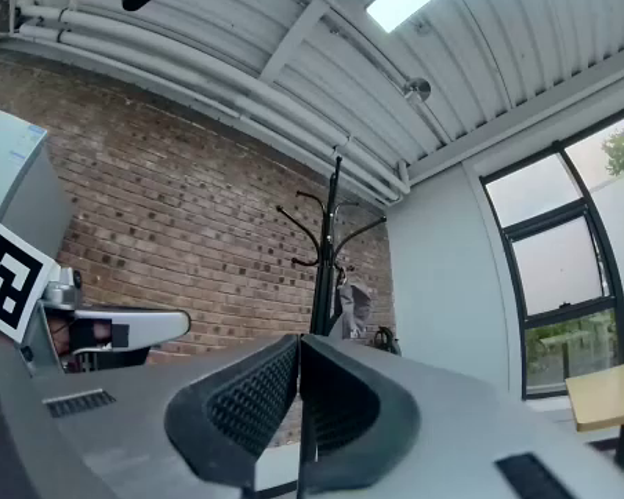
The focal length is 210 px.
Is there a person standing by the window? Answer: No, there's nobody standing by the window.
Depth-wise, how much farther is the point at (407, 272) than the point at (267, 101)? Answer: roughly 0.82 m
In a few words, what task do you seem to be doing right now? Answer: No clear task; gripper closed and empty
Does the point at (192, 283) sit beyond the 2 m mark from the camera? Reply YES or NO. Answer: NO
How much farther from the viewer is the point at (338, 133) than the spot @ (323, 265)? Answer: roughly 0.79 m
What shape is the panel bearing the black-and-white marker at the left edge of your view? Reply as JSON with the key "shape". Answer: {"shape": "square"}
